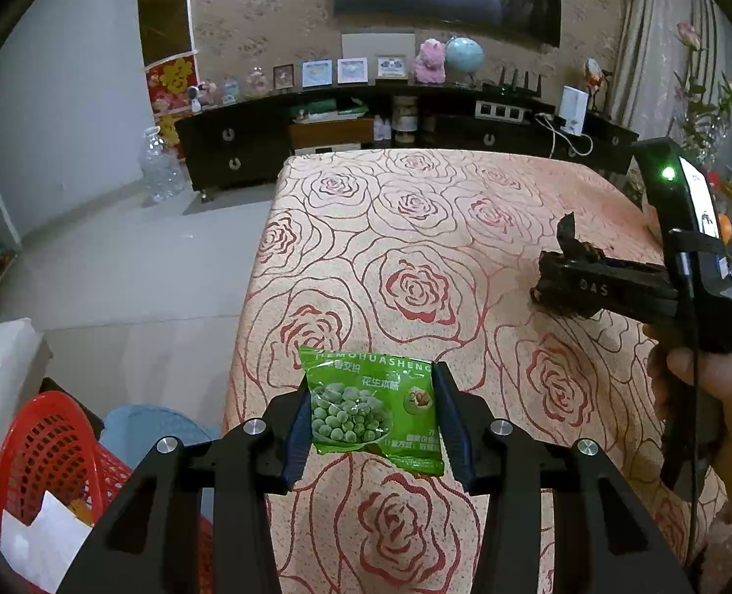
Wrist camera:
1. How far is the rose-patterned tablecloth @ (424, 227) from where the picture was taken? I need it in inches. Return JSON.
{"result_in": 12.7}
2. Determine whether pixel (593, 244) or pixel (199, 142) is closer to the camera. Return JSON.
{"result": "pixel (593, 244)"}
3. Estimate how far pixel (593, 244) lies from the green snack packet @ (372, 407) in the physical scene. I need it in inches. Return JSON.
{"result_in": 14.5}
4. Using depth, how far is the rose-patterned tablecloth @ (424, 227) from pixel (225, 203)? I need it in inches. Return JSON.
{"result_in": 47.7}
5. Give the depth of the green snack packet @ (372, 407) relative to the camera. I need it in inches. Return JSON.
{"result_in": 4.1}
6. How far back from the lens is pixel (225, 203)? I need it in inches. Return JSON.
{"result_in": 48.7}
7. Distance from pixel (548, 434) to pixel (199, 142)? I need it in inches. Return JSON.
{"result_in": 56.5}
